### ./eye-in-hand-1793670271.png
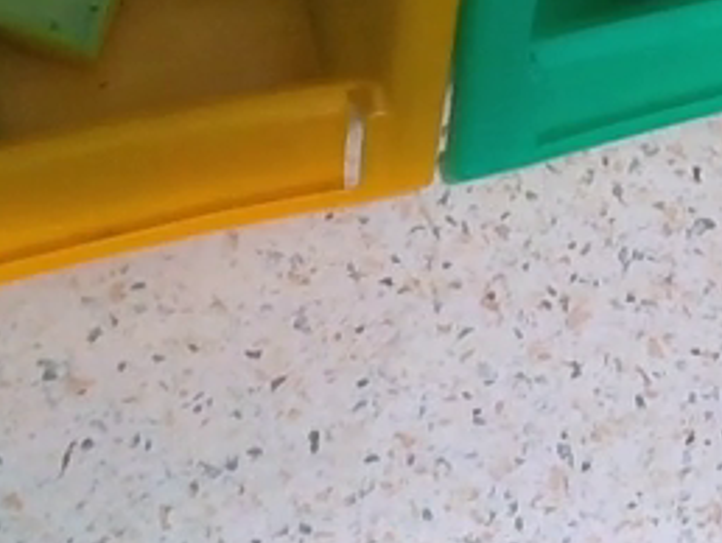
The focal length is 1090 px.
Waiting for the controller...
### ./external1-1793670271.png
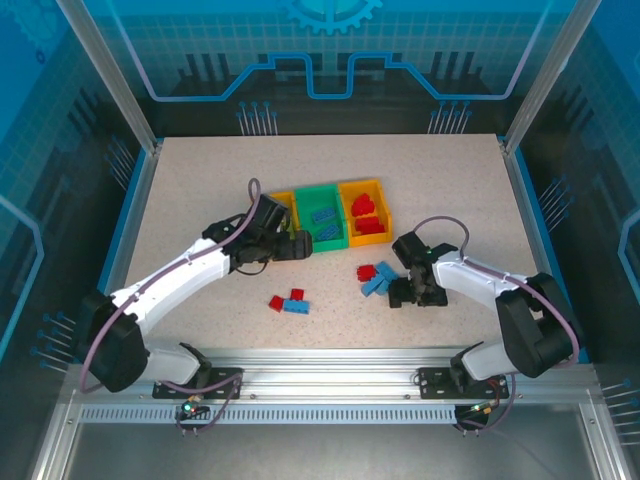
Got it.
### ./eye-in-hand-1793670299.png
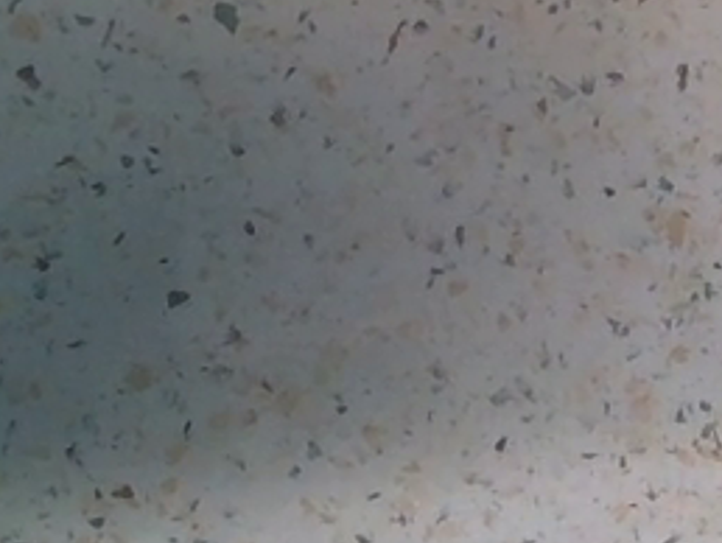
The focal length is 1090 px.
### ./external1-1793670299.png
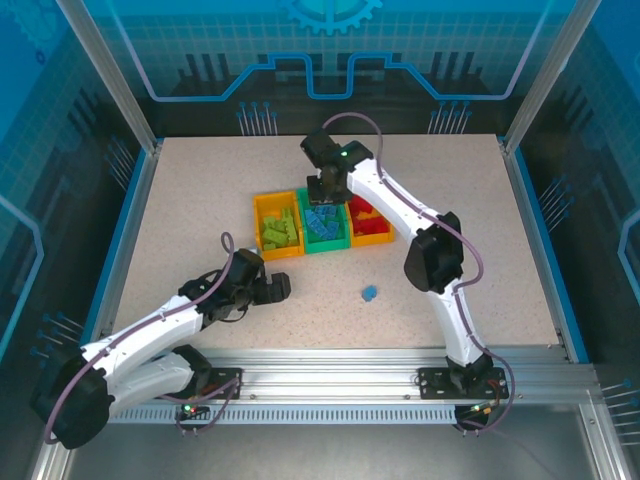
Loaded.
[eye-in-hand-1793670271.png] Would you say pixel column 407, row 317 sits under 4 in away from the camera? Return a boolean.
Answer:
false
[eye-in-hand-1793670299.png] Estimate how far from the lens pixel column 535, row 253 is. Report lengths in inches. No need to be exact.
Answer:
7
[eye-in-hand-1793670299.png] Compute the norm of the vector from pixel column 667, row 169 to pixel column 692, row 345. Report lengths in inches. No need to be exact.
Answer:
1
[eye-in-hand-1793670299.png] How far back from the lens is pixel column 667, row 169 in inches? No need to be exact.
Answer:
7
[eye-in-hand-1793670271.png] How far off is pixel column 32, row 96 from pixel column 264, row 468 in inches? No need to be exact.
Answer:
3
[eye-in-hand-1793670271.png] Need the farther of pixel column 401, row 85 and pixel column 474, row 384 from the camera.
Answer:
pixel column 474, row 384
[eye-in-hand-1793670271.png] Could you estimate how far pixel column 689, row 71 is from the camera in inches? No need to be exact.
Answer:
8
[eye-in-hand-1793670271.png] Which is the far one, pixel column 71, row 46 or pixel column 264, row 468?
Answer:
pixel column 264, row 468
